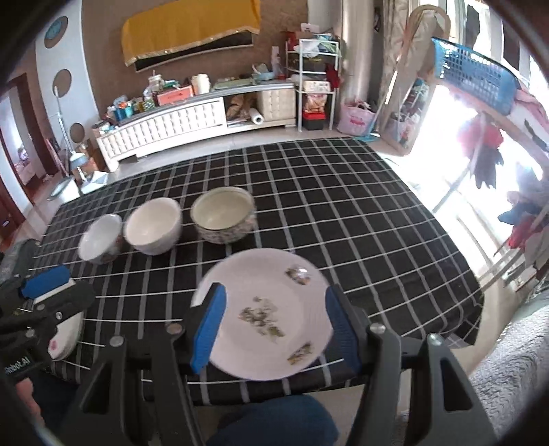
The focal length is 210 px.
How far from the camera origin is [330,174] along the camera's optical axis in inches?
18.79

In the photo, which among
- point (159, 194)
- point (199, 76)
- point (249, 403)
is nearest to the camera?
point (249, 403)

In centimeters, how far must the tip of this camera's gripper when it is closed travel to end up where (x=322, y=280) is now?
15.3

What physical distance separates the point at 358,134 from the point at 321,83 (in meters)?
0.55

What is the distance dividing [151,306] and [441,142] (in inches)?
90.71

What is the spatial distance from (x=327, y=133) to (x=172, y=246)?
5.628 ft

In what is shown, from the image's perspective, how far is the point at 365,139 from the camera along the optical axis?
63.04 inches

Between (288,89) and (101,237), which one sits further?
(288,89)

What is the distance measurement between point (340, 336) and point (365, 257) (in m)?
0.27

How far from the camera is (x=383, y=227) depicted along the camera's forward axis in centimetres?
36.6

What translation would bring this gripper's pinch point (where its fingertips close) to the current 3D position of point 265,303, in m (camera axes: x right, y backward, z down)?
(-0.015, -0.148, 0.060)

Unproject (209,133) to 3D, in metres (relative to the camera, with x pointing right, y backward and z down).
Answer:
(-0.547, -1.553, -0.824)

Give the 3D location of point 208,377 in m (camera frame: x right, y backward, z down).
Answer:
(-0.085, -0.211, 0.185)

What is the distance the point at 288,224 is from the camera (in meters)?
0.38

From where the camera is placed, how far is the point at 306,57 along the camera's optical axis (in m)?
1.18

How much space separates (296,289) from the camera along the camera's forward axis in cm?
28.4

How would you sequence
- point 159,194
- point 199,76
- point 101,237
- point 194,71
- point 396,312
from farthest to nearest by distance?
1. point 194,71
2. point 199,76
3. point 159,194
4. point 101,237
5. point 396,312

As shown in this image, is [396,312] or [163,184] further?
[163,184]

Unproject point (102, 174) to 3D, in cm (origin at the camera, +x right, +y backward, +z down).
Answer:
(-157.3, -137.0, -53.0)

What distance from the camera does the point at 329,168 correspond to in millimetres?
493

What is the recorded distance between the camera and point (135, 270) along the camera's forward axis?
12.57 inches

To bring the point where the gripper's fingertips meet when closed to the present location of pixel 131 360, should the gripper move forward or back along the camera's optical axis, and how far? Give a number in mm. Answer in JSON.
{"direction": "back", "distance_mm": 76}

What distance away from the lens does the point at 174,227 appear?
310 mm

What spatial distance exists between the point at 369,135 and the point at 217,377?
2.00m

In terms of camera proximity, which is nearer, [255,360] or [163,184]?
[255,360]

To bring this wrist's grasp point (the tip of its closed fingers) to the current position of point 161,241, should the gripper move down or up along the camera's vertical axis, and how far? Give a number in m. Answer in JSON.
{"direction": "up", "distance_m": 0.023}

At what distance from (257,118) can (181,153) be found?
2.265ft
